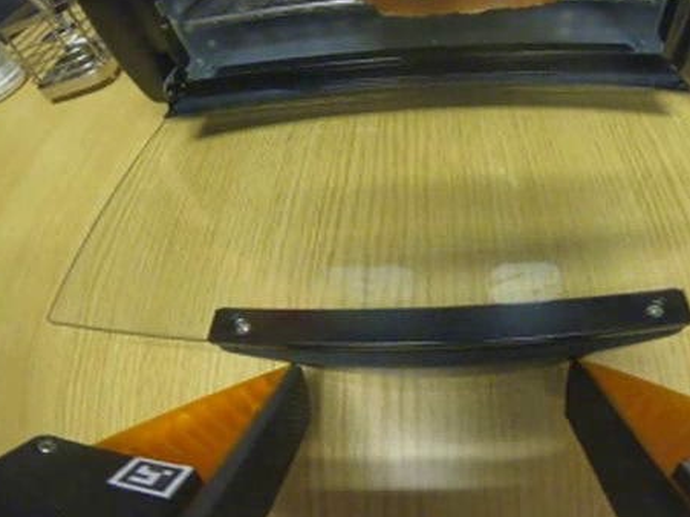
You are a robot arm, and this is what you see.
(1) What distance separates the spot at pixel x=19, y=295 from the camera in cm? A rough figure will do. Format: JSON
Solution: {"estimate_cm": 25}
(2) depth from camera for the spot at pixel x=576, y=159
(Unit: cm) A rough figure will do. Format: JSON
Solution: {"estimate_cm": 23}
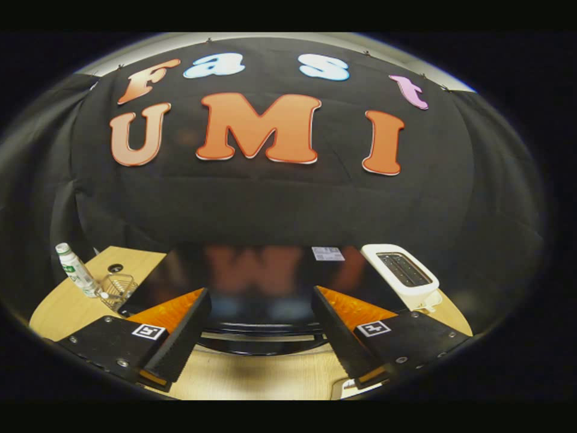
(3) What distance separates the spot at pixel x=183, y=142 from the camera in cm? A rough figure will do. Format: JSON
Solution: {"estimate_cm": 56}
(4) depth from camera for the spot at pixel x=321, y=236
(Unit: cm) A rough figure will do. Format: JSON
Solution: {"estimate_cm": 69}
